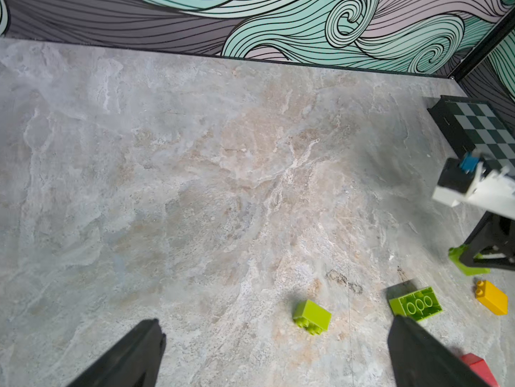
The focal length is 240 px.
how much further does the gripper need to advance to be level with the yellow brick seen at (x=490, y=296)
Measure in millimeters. It's 200 mm.
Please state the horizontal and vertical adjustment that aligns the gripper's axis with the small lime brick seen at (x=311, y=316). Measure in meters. It's 0.041 m right and 0.148 m down.
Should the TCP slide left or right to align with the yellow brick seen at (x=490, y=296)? Right, no doubt.
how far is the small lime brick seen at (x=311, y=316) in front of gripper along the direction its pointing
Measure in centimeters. About 11.7 cm, forward only.
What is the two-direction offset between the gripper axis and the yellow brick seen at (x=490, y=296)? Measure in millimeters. Move 336 mm right and 213 mm down.
